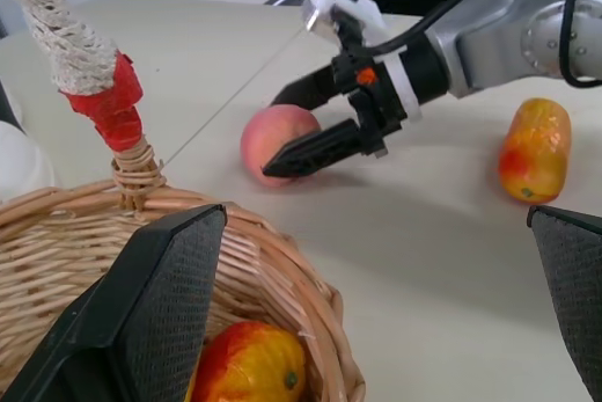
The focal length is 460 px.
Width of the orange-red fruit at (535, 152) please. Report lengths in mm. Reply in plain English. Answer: I'd put it at 47 mm.
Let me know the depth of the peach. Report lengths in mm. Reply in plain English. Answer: 328 mm.
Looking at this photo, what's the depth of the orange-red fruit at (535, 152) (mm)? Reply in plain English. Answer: 316 mm from the camera.
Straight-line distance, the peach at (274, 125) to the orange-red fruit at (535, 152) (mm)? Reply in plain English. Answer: The distance is about 183 mm.
